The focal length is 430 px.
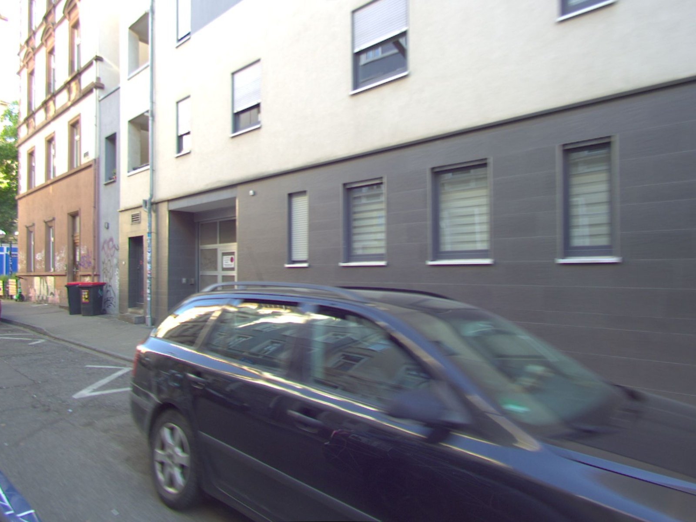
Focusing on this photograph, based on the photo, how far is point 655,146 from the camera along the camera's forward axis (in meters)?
4.67

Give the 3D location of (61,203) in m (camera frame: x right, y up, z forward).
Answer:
(-11.44, 2.23, 17.01)

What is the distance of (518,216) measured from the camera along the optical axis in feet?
18.2

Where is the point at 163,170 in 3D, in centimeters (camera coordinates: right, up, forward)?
(-499, 238, 1160)

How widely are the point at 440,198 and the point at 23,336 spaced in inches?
414

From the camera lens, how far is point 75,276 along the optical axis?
1643cm

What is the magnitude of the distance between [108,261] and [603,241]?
555 inches

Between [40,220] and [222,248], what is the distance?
13.1 m

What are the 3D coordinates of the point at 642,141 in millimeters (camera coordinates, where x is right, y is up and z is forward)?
(3139, 1243, 4732)

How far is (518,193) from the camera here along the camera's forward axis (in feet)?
18.2

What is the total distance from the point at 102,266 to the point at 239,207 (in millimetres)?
7018

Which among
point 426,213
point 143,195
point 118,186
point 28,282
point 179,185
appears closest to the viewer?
point 426,213

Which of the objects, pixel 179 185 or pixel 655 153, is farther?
pixel 179 185

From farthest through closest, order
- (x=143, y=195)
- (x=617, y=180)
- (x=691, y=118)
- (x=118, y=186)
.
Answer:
(x=118, y=186) → (x=143, y=195) → (x=617, y=180) → (x=691, y=118)

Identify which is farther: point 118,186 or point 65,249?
point 65,249

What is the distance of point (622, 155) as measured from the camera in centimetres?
489

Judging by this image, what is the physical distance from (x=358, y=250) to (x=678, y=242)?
4.47 m

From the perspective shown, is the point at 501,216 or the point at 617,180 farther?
the point at 501,216

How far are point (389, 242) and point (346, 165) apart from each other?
161 centimetres

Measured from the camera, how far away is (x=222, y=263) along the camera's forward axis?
1117 centimetres

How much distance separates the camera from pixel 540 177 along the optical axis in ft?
17.8

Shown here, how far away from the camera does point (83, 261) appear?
605 inches

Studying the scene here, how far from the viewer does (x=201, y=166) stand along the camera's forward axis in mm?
10423
